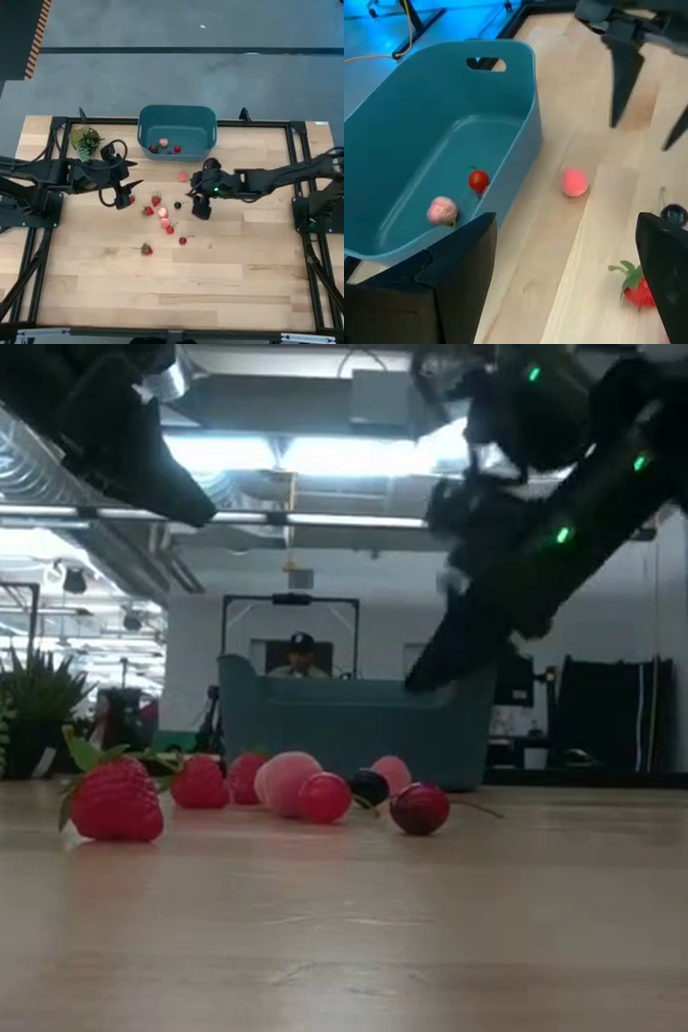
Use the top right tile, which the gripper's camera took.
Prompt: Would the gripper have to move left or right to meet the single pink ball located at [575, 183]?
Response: right

